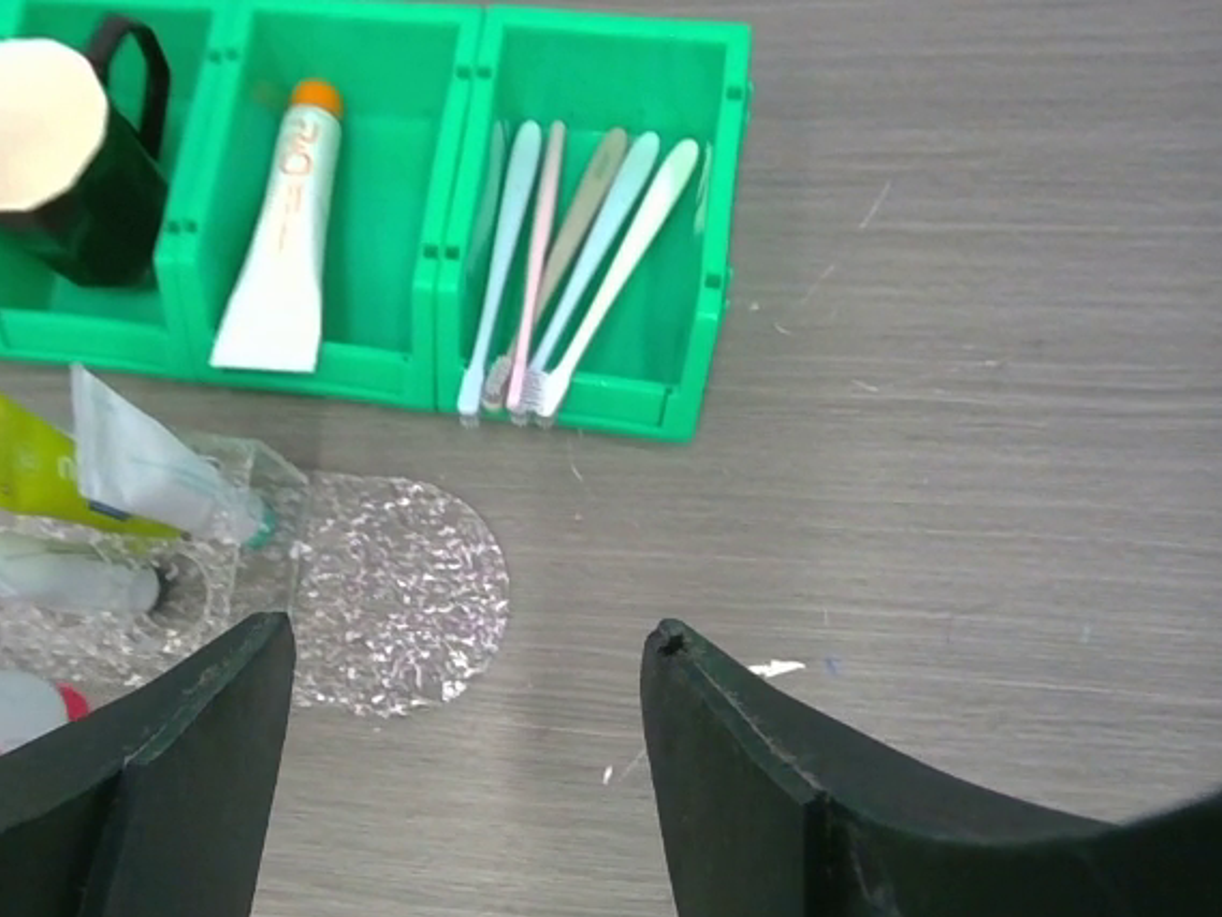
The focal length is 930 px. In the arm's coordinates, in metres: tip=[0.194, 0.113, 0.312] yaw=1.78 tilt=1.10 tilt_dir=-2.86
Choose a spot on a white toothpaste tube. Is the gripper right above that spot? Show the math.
White toothpaste tube: pixel (271, 327)
Spot straight below the gripper: (558, 705)
Error right in the picture ≈ -0.127 m
Error up in the picture ≈ 0.172 m
Picture right, in the arm's axes = (cos(yaw), sin(yaw)) = (cos(1.78), sin(1.78)) = (-0.208, 0.978)
Picture up, in the arm's axes = (-sin(yaw), cos(yaw)) = (-0.978, -0.208)
Move = error right · picture right + error up · picture up = -0.127 · (-0.208, 0.978) + 0.172 · (-0.978, -0.208) = (-0.142, -0.160) m
New position = tip + move = (0.194, 0.113) + (-0.142, -0.160) = (0.052, -0.047) m
Length of the move = √((-0.142)² + (-0.160)²) = 0.214 m
Lined up (within 0.02 m)? 0.214 ≥ 0.02, so no
